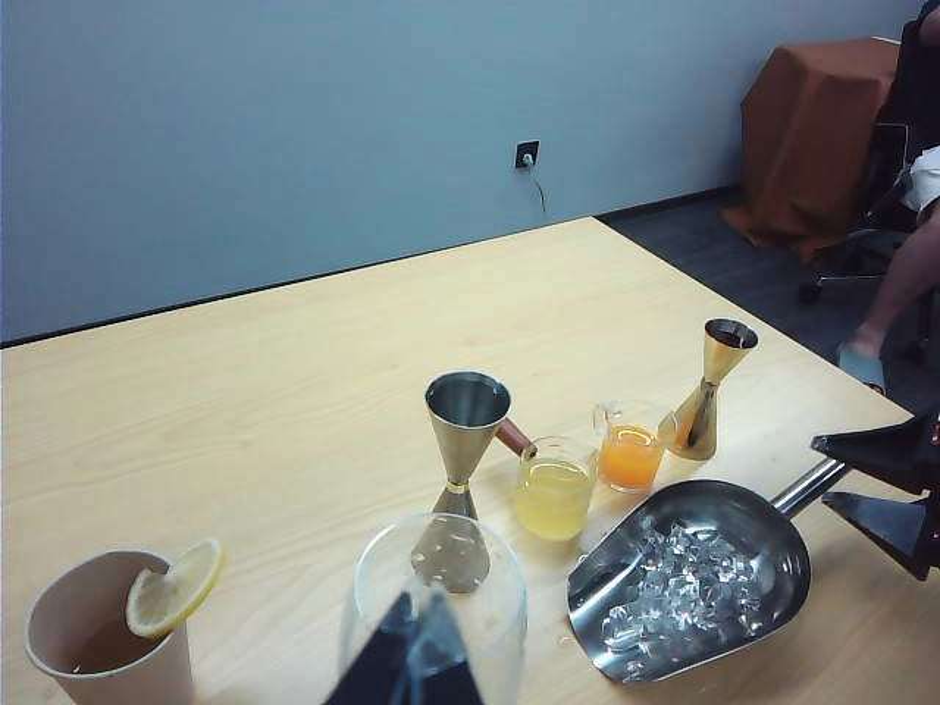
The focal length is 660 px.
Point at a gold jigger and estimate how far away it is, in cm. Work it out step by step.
Location: (729, 338)
Edges: (688, 457), (735, 321)
Apparent size = √((735 - 688)² + (457 - 321)²) = 144 px
Physical size ≈ 13.1 cm
Distance from the camera = focal length × physical size / apparent size = 660 × 13.1 / 144 = 60.0 cm
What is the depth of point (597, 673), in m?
0.438
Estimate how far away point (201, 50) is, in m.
1.561
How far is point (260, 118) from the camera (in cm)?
172.8
